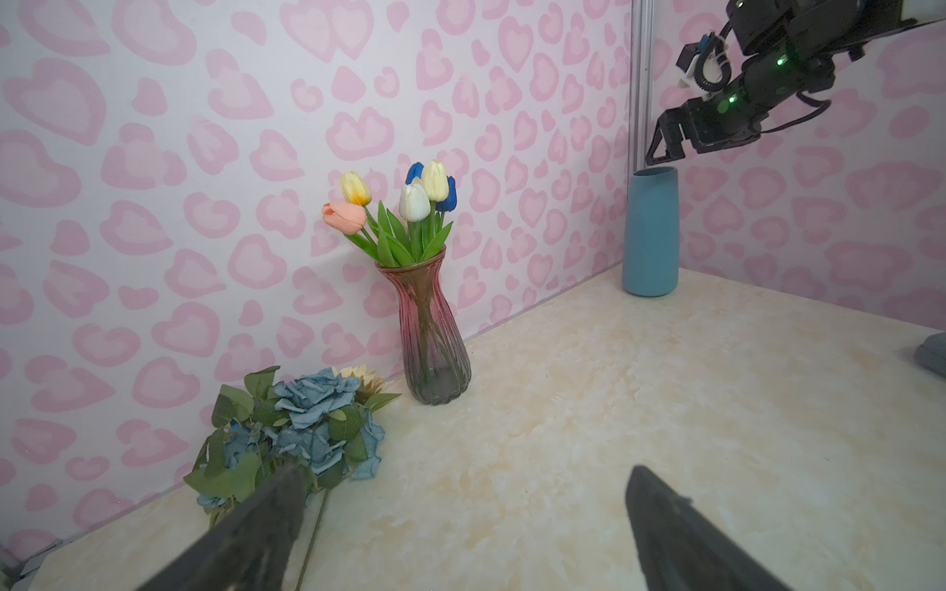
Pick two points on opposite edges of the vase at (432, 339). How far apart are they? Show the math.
Actual size: about 20.8 cm
Opposite edges: (413, 265), (448, 402)
Size in the image = sqrt((448 - 413)^2 + (402 - 265)^2) = 141 px
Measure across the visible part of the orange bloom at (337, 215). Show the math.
Actual size: about 4.7 cm
Opposite edges: (322, 211), (365, 223)
Size in the image = sqrt((365 - 322)^2 + (223 - 211)^2) = 45 px
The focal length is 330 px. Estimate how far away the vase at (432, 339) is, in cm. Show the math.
Depth = focal length * actual size / size in the image = 330 * 20.8 / 141 = 48.7 cm
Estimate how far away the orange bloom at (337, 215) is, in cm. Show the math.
Depth = focal length * actual size / size in the image = 330 * 4.7 / 45 = 34.5 cm
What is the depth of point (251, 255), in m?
0.47
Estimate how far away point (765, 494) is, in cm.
31.6
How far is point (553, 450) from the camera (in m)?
0.40
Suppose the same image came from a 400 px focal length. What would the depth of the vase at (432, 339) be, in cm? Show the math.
Depth = focal length * actual size / size in the image = 400 * 20.8 / 141 = 59.0 cm
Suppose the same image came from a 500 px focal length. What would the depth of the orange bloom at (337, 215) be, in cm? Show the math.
Depth = focal length * actual size / size in the image = 500 * 4.7 / 45 = 52.2 cm
